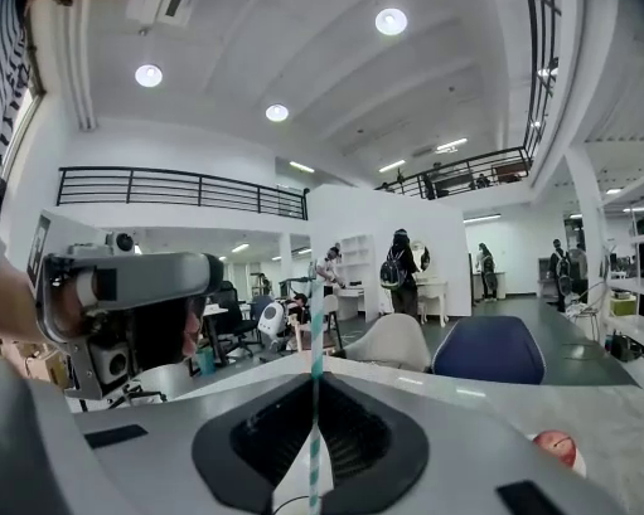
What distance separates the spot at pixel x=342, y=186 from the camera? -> 15.5 feet
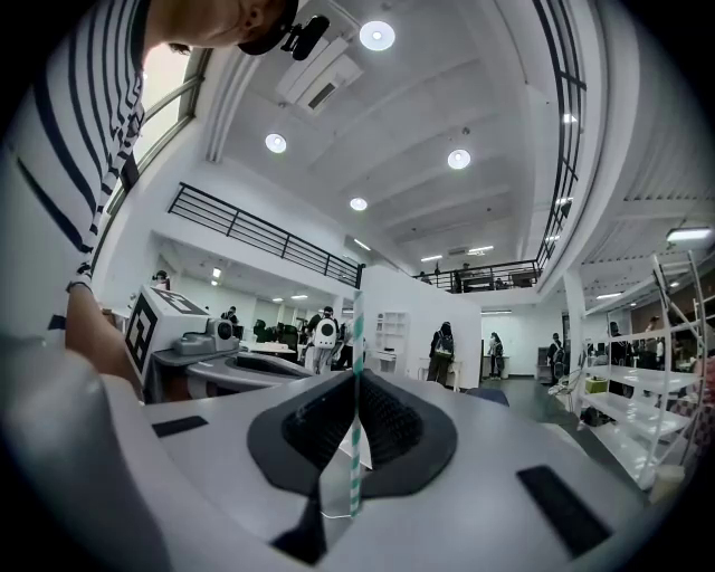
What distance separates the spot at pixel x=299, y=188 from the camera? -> 16.1 feet
